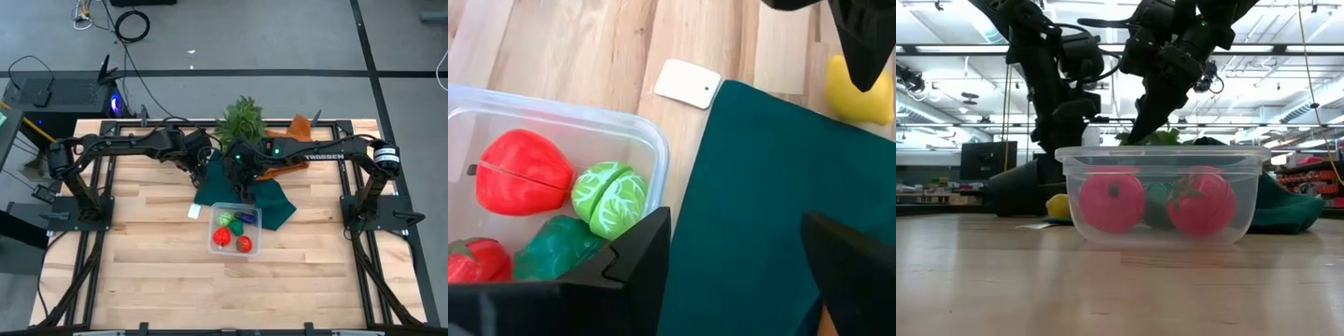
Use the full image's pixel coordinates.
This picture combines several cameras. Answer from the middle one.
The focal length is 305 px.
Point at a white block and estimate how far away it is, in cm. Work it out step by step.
Pixel: (687, 83)
Edges: (659, 74), (716, 92)
Size in pixels = sqrt((716 - 659)^2 + (92 - 74)^2) = 60 px
Physical size ≈ 5.3 cm
Depth = focal length * physical size / size in pixels = 305 * 5.3 / 60 = 26.9 cm
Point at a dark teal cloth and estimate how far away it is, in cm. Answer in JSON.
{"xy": [810, 195], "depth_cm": 22.6}
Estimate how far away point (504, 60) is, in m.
0.273
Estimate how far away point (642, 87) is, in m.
0.259
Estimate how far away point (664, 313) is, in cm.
21.1
